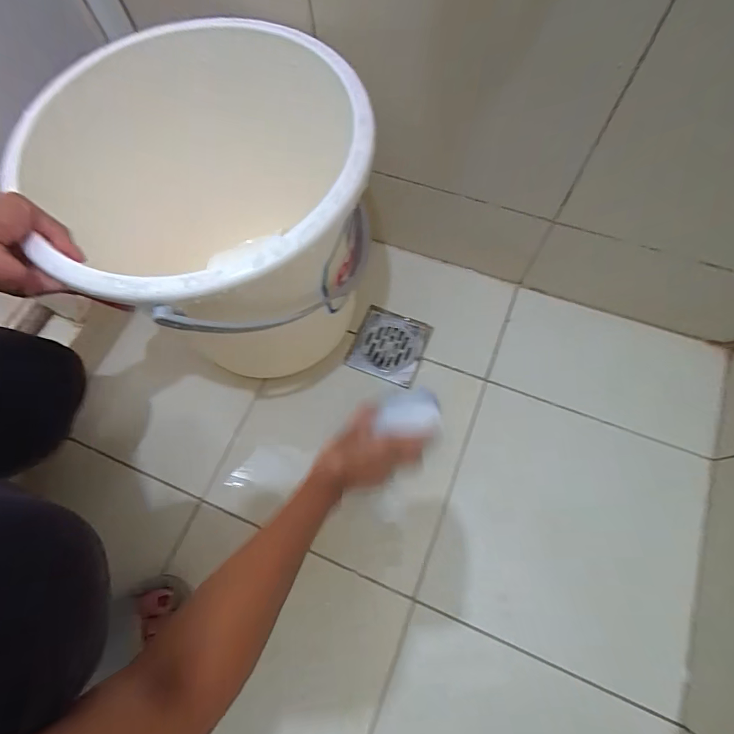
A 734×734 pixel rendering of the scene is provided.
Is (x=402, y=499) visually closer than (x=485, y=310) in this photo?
Yes

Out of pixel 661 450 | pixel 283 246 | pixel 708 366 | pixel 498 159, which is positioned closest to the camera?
pixel 283 246

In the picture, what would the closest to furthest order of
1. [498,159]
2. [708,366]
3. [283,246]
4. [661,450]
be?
[283,246] < [498,159] < [661,450] < [708,366]

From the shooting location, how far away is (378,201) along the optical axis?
596mm

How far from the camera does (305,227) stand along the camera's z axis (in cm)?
32.0

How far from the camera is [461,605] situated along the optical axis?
0.495m

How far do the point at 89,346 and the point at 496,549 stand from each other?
0.628 meters

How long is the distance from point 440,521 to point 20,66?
700 mm

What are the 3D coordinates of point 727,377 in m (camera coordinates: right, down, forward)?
(0.497, 0.015, 0.569)

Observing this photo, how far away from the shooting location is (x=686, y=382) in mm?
583

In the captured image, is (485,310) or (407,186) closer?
(407,186)

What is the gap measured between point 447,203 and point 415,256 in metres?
0.135

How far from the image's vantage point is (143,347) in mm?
630

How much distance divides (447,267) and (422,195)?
149 mm

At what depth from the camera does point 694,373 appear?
581 mm

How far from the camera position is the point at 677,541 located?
48.6cm

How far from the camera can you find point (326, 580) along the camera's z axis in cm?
51.1

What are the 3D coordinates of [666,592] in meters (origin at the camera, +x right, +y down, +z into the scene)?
(0.341, 0.257, 0.469)

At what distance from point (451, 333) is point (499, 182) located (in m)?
0.258

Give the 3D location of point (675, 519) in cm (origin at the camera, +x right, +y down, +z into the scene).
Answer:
(36.9, 18.2, 49.2)

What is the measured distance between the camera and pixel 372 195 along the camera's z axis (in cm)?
58.9

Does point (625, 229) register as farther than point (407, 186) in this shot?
No

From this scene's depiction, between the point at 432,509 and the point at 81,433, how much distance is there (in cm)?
54.4
